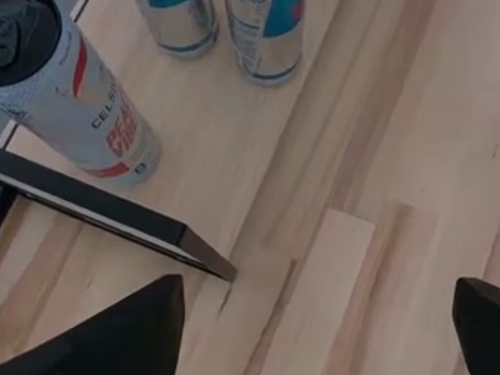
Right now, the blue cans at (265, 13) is 225 mm from the gripper tips.
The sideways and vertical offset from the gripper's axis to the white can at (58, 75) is 116 mm to the left and 44 mm up.
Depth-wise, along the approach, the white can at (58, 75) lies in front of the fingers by 130 mm.
